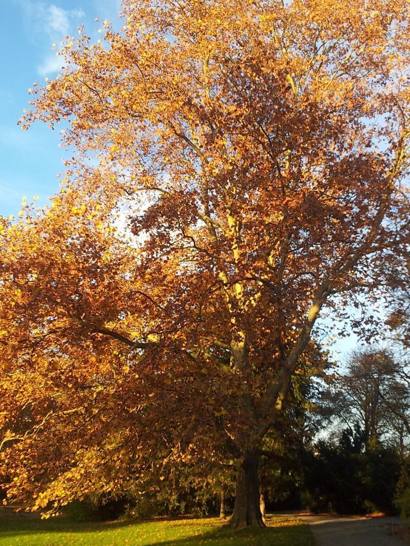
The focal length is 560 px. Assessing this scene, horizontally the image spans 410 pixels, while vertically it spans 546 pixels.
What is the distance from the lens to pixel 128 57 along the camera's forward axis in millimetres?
16705

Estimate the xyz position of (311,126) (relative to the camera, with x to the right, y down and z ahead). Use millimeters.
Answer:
(2657, -3625, 13874)

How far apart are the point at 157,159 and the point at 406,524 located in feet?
51.7

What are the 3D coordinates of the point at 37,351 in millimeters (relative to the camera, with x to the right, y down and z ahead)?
(-4249, 2008, 14407)

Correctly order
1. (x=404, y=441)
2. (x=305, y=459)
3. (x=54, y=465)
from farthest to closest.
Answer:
(x=305, y=459)
(x=404, y=441)
(x=54, y=465)

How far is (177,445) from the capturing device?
495 inches

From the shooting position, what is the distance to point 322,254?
46.5ft

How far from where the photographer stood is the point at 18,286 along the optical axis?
1342 cm

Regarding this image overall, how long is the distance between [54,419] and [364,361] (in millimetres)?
12442

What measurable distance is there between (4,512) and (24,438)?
75.5 ft

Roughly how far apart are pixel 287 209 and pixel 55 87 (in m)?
8.63

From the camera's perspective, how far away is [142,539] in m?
16.9

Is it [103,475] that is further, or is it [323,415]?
[323,415]

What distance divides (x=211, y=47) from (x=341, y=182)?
5.95 m

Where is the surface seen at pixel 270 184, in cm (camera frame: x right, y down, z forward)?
(163, -219, 1378)

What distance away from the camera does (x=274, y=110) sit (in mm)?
13574

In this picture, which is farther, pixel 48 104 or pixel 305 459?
pixel 305 459

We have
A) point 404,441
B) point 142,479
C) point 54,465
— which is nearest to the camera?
point 54,465

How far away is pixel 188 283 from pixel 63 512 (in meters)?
20.0

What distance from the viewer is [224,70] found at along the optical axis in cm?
1624

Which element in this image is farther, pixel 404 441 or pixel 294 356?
pixel 404 441

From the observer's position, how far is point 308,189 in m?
14.7

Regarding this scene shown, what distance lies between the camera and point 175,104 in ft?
53.5
